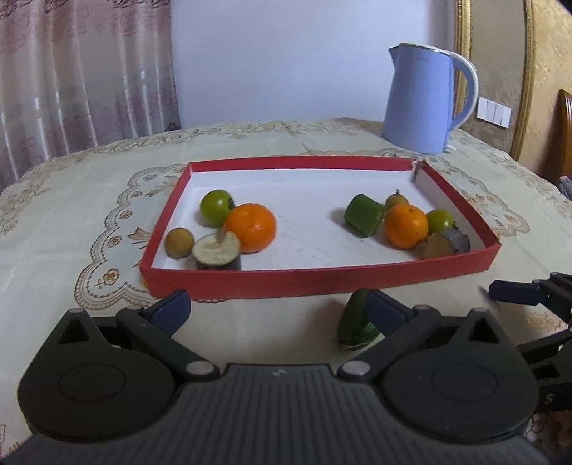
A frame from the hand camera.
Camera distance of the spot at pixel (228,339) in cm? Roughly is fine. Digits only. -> 16
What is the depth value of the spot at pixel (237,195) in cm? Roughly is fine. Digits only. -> 31
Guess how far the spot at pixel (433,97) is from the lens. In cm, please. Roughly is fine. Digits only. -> 42
